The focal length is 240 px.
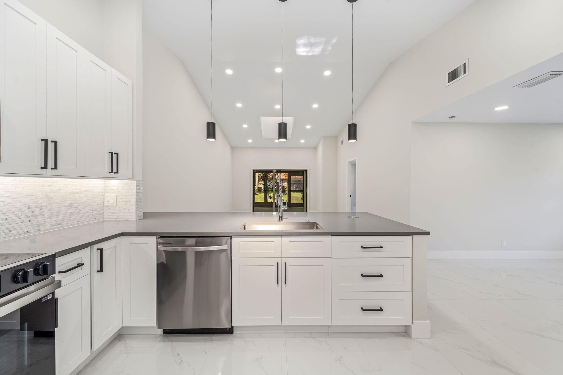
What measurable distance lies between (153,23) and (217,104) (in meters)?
2.78

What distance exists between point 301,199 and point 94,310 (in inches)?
344

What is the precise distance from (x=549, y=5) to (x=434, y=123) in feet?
6.80

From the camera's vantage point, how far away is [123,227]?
6.71 feet

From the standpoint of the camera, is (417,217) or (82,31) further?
(417,217)

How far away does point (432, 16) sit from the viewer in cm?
318

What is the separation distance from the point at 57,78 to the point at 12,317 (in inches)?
55.2

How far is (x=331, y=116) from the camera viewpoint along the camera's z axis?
22.4 ft

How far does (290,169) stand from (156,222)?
775 cm

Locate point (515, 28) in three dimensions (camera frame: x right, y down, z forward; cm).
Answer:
(225, -153, 232)

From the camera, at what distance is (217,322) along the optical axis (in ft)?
6.39

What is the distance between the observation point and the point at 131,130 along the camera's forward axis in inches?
92.5

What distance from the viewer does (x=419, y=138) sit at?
13.1 ft

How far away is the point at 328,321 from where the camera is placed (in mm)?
1971

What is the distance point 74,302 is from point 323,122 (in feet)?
22.5

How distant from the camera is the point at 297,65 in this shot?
4.57 m

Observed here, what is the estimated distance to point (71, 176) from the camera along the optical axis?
1673 mm

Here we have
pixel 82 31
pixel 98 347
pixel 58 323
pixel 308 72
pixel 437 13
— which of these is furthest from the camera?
pixel 308 72

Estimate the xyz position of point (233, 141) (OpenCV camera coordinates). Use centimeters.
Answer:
(-177, -169, 893)

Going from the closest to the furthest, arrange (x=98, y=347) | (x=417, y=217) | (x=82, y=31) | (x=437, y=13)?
(x=98, y=347) < (x=82, y=31) < (x=437, y=13) < (x=417, y=217)

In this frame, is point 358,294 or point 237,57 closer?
point 358,294

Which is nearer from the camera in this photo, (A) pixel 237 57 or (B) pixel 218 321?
(B) pixel 218 321

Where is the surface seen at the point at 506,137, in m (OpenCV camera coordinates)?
(3.85, -0.86, 4.12)
